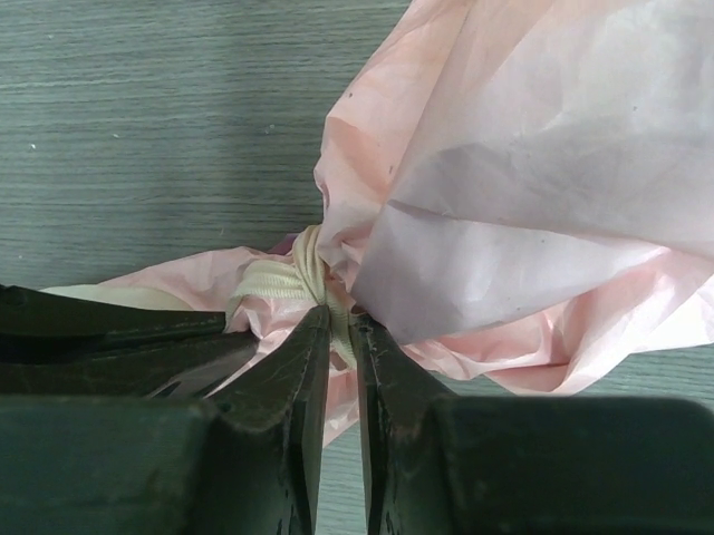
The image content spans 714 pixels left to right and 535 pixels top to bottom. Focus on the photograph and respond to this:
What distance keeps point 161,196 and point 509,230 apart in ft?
0.53

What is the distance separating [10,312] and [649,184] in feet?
0.43

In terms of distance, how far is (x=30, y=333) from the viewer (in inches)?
3.91

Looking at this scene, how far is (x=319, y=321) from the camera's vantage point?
0.439ft

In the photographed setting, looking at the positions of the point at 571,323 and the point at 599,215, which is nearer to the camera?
the point at 599,215

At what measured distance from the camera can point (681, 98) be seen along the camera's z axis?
0.08m

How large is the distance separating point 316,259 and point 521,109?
77 millimetres

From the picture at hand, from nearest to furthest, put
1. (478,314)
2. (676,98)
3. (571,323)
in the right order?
(676,98), (478,314), (571,323)

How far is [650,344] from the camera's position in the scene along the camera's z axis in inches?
5.86

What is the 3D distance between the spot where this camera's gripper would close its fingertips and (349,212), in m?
0.04

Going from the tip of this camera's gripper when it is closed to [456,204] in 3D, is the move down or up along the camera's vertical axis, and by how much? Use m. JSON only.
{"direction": "up", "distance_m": 0.031}

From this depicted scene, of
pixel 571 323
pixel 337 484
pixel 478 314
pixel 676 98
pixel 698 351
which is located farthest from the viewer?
pixel 337 484

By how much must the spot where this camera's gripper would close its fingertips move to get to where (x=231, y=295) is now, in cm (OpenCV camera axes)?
(-3.7, -0.8, 1.1)

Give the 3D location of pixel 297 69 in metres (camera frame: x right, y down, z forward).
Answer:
(-0.024, -0.080, 0.195)

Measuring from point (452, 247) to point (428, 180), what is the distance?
0.02 m

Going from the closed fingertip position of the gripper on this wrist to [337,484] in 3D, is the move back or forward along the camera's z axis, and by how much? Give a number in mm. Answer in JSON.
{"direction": "forward", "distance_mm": 58}

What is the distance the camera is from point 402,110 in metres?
0.14

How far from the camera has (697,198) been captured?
0.09m

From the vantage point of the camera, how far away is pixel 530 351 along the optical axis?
0.488ft

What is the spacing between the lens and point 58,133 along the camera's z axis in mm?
219

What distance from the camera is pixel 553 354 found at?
0.15 meters

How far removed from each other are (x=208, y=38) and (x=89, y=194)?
88 millimetres

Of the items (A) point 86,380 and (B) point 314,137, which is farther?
(B) point 314,137

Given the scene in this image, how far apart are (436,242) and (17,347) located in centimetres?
9.1

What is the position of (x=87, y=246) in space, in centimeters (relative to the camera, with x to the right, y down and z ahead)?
(-12.5, -1.0, 22.1)

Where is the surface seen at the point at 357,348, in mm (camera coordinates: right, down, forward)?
(0, 21, 128)

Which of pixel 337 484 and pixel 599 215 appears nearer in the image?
pixel 599 215
